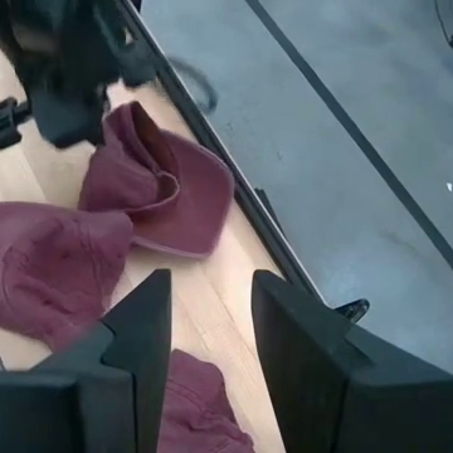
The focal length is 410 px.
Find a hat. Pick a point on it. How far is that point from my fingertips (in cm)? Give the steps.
Where the fingertips would meet: at (213, 293), depth ≈ 10.9 cm
Hat: at (32, 253), depth ≈ 43.4 cm
Forward = object depth - fingertip depth = 43.4 - 10.9 = 32.5 cm
Right of the fingertips ≈ -16.2 cm
Down from the fingertips ≈ 1.3 cm
Distance = √(forward² + right² + down²) = √(32.5² + (-16.2)² + 1.3²) = 36.3 cm
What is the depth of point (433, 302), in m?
1.613
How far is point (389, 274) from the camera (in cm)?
161.6
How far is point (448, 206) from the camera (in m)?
1.835
